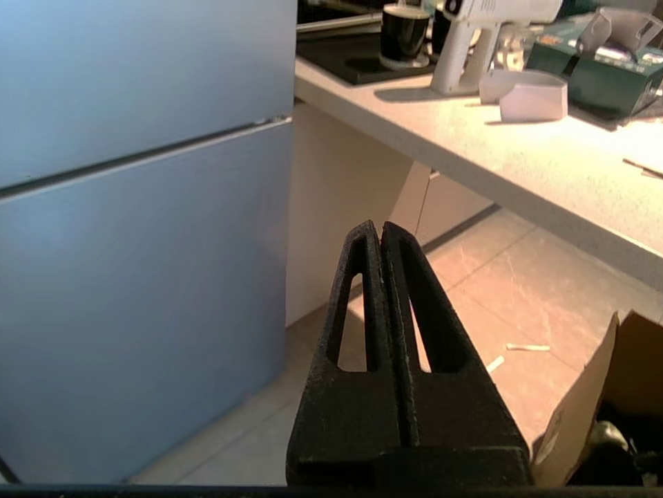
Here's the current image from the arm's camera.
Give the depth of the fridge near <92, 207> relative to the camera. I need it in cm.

Depth: 60.9 cm.

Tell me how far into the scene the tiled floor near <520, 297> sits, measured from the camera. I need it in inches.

Somewhere near 59.9 in.

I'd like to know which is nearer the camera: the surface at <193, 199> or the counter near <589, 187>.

The closer one is the counter near <589, 187>.

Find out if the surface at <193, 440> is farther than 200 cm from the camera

nope

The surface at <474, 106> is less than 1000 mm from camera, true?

yep

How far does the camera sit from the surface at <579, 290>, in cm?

Its depth is about 156.1 cm.

